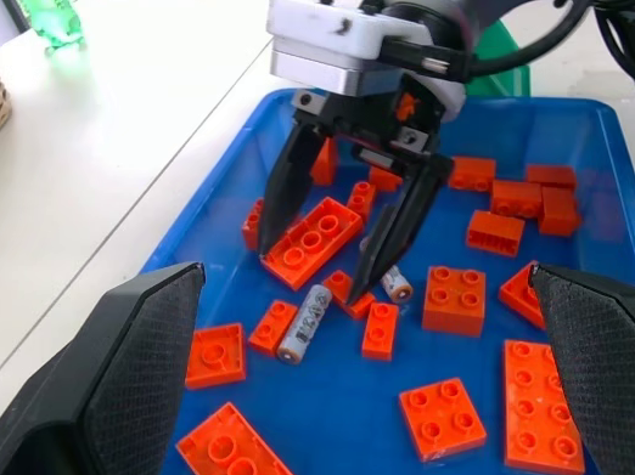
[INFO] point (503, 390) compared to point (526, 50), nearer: point (526, 50)
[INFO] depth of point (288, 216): 27.3 centimetres
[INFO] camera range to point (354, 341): 25.0 centimetres
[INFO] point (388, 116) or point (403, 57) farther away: point (388, 116)
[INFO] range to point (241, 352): 23.9 centimetres
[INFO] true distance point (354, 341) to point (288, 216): 7.9 centimetres
